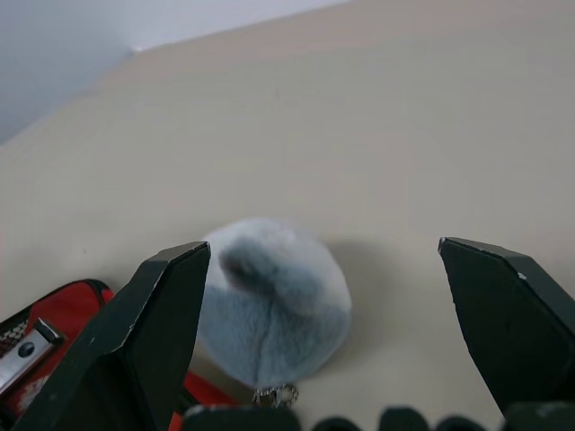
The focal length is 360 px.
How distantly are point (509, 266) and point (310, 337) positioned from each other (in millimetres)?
84

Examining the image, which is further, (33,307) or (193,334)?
(33,307)

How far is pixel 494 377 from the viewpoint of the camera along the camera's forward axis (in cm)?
7.7

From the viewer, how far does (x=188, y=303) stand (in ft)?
0.27

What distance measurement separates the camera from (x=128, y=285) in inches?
2.79

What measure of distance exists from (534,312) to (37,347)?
9.19 inches

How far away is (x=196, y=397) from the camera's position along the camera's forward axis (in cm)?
15.2

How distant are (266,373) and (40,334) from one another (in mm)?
149

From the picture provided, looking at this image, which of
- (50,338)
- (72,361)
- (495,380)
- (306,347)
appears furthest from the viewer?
(50,338)

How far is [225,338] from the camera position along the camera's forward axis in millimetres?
129

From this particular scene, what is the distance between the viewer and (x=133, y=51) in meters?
0.77

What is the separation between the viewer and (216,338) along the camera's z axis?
13.0cm

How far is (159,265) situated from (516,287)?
0.07 m

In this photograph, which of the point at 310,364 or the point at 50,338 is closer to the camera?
the point at 310,364

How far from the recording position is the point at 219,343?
13.0 centimetres

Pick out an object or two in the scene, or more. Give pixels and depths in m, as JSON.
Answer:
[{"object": "fluffy grey ball", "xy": [274, 301], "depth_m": 0.133}]

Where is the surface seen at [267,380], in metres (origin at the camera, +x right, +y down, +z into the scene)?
(-0.007, 0.064, 0.137)

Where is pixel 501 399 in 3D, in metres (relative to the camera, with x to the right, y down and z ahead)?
(0.046, 0.039, 0.075)
